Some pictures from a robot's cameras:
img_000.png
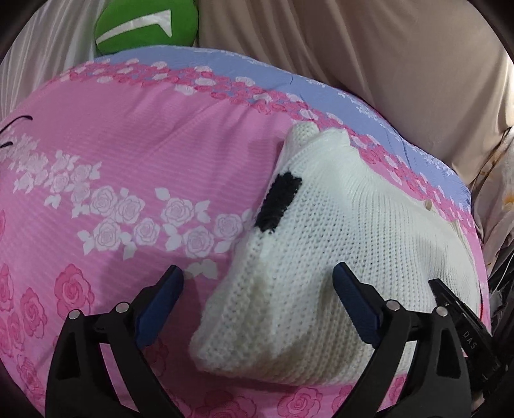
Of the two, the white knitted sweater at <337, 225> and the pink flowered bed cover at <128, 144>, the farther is the pink flowered bed cover.
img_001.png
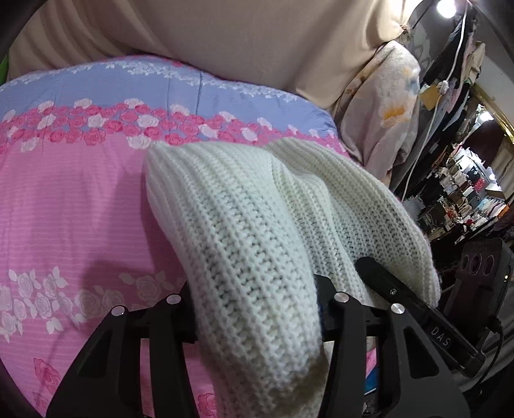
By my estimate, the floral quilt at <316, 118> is 57.4 cm from the camera.
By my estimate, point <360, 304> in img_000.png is 7.5 cm from the camera.
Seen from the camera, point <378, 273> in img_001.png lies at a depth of 11.9 cm.
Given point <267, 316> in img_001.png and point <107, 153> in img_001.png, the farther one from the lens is point <107, 153> in img_001.png.
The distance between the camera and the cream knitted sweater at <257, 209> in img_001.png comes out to 9.8 cm.
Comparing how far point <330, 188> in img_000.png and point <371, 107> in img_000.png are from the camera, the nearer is point <330, 188> in img_000.png.
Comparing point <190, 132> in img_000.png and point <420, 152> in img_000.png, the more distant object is point <420, 152> in img_000.png.
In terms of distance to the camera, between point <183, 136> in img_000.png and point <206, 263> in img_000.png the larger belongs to point <183, 136> in img_000.png.
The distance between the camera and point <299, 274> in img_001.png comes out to 8.2 cm.
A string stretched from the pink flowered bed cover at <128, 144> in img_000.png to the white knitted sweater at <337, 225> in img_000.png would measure 19.8 cm.
